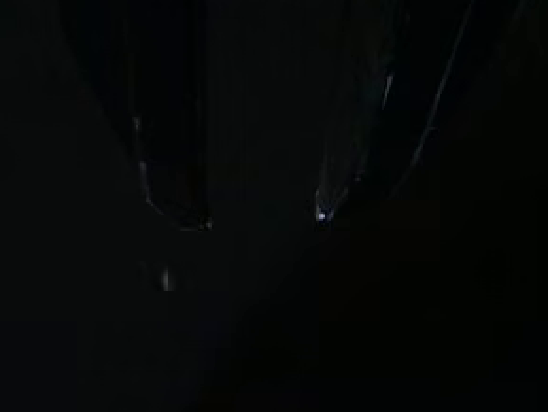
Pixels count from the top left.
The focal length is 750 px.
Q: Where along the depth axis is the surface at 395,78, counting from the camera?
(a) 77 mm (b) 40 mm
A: (a) 77 mm
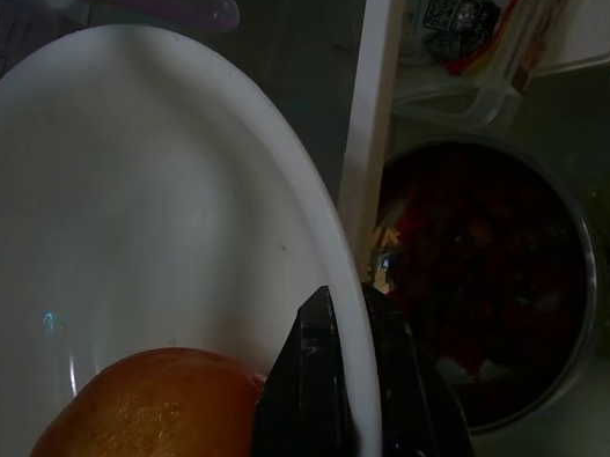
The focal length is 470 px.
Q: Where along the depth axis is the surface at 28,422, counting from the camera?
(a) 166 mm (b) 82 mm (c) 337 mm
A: (a) 166 mm
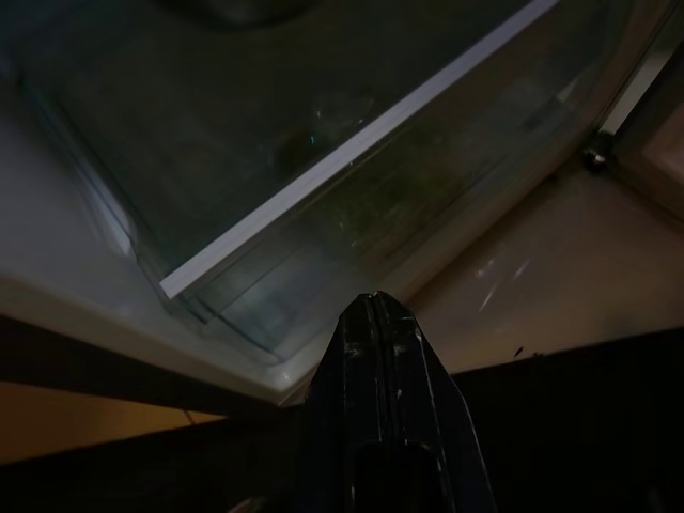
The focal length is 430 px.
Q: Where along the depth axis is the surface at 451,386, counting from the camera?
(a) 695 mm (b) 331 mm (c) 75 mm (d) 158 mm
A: (c) 75 mm
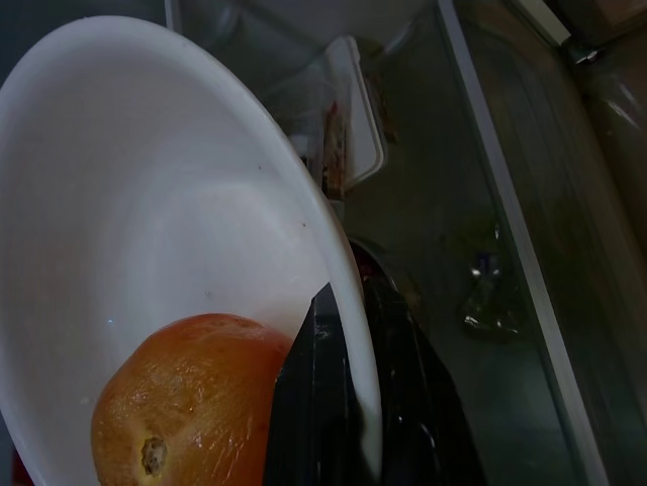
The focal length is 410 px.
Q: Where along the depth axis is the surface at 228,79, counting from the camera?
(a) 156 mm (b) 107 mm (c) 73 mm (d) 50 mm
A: (c) 73 mm
